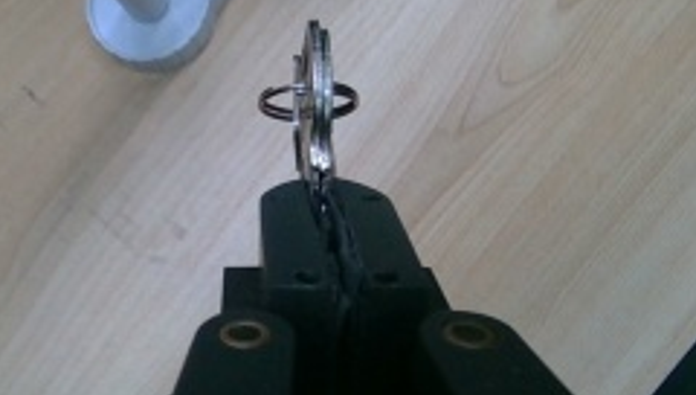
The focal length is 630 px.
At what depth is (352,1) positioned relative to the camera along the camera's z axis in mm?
293

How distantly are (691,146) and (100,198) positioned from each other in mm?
260

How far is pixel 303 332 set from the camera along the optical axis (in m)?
0.081

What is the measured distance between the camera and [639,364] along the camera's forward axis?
0.278 m

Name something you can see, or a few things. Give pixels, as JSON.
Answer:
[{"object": "key ring", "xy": [308, 106]}]

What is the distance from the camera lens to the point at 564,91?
290 millimetres

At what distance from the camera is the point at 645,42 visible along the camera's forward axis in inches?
11.55

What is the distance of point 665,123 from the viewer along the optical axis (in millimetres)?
290

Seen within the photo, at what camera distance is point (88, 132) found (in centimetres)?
28.4

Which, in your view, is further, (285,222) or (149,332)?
(149,332)

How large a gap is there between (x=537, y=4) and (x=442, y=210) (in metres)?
0.102

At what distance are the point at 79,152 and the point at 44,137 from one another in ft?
0.063

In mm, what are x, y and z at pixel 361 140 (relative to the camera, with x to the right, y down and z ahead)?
(5, -25, 286)

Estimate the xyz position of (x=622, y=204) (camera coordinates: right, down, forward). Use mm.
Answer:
(114, 3, 285)

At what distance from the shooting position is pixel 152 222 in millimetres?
280

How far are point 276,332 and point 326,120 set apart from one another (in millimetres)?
56

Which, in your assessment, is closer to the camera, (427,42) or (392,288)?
(392,288)

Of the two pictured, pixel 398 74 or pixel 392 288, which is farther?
pixel 398 74
